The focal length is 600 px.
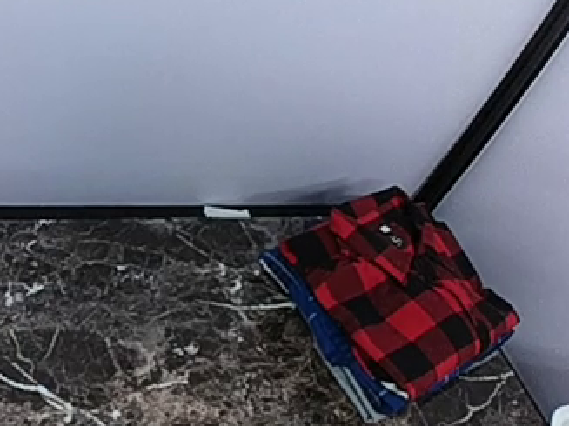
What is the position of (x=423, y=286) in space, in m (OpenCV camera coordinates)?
(0.154, 0.080, 0.646)

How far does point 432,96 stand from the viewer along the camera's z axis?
0.790 meters

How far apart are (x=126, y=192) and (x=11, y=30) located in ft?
0.831

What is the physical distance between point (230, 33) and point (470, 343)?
407 millimetres

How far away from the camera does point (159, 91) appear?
57.4 centimetres

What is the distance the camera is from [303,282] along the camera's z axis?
0.631 metres

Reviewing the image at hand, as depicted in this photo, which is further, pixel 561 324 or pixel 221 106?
pixel 561 324

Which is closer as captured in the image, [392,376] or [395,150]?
[392,376]

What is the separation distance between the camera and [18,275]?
515mm

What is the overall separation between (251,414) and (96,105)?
0.330 metres

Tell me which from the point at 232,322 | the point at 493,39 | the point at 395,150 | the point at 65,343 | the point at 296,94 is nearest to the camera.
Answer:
the point at 65,343

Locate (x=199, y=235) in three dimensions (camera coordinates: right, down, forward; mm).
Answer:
(-96, 26, 670)

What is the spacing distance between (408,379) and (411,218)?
9.24 inches

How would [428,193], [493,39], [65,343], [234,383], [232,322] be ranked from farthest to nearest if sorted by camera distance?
[428,193] → [493,39] → [232,322] → [234,383] → [65,343]

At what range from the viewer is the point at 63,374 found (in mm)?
468

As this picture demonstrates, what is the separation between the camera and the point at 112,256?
1.931 ft

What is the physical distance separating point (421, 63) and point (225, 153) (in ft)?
0.899

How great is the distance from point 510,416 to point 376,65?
1.537 ft

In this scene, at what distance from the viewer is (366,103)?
0.738 metres

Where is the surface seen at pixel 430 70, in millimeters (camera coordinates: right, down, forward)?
(192, -182, 747)

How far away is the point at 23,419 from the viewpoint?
42.1cm

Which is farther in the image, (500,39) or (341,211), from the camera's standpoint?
(500,39)

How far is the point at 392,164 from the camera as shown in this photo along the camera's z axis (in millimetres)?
874
